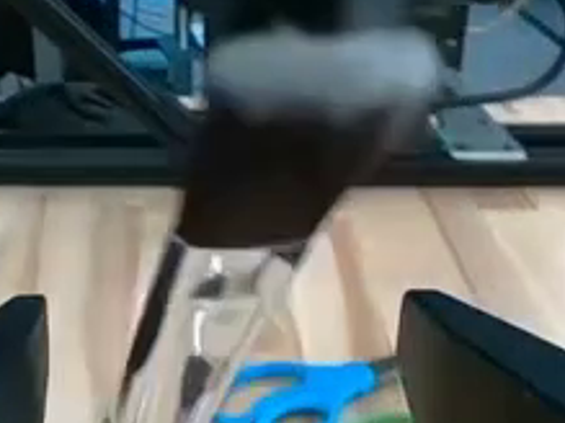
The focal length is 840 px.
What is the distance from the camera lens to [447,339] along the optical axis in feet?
0.311

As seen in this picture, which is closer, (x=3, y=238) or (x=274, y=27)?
(x=274, y=27)

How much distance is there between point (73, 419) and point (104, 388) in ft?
0.079

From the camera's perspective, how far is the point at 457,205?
0.577 metres

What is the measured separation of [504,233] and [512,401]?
472 mm

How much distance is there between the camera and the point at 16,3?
516 millimetres

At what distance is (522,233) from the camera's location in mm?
543

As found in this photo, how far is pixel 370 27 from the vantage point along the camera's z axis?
0.213 ft

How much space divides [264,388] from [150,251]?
0.144 m

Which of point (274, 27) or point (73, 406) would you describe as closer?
point (274, 27)

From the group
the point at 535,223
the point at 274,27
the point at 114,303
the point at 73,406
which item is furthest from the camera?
the point at 535,223

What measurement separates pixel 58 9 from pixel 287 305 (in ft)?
0.784

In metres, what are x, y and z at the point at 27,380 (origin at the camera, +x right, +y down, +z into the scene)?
(-0.028, 0.018, 0.089)

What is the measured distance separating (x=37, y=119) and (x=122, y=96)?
0.339ft

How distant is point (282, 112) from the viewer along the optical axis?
2.62 inches

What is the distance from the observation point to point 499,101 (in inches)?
27.59

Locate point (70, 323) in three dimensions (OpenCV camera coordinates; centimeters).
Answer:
(-11.1, 5.9, 43.2)

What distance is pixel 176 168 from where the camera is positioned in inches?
22.74

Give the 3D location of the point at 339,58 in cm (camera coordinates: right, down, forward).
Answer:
(0.4, -1.1, 6.4)

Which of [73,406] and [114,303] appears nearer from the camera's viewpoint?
[73,406]

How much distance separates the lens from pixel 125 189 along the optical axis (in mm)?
575

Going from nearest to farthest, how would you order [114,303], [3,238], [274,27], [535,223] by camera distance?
1. [274,27]
2. [114,303]
3. [3,238]
4. [535,223]
